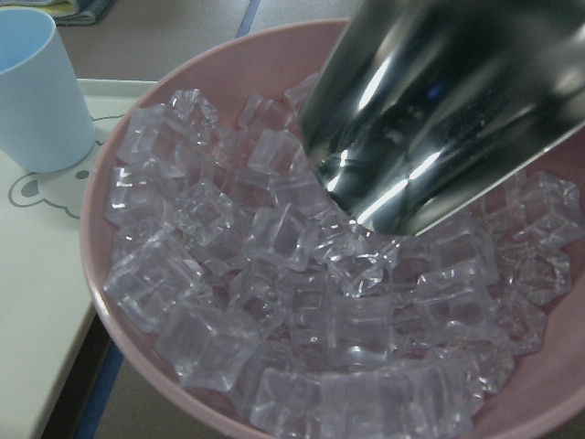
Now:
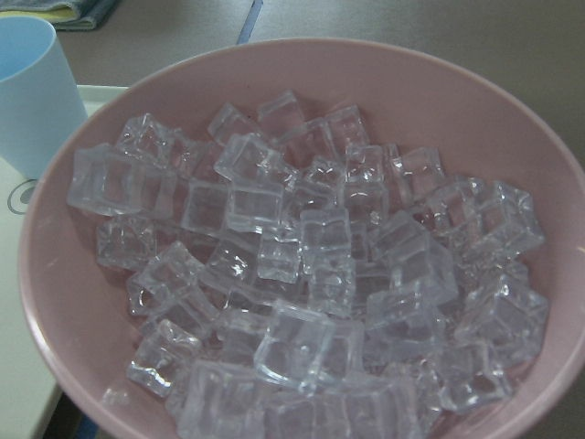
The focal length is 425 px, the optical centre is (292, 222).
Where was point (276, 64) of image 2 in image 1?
[277, 53]
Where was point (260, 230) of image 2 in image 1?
moved
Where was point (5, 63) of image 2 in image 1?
[5, 56]
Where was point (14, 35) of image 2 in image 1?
[14, 27]
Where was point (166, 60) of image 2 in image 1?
[166, 54]
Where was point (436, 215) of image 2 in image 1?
moved
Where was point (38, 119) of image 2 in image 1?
[39, 111]
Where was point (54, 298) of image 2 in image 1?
moved
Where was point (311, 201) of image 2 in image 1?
moved
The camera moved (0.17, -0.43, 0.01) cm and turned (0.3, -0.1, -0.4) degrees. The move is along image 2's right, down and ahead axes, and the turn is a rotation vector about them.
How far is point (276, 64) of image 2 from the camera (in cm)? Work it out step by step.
Same point in image 1: (277, 53)
Lens distortion: small
With the camera's turn undone = (277, 53) rotated by (-0.3, 0.1, 0.4) degrees = (279, 55)
Disparity in y = 55 − 64 = -9 px, too small to triangulate
Depth ≈ 22.2 cm
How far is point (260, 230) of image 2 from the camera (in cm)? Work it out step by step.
Same point in image 1: it moved, so can't triangulate
Depth ≈ 19.9 cm
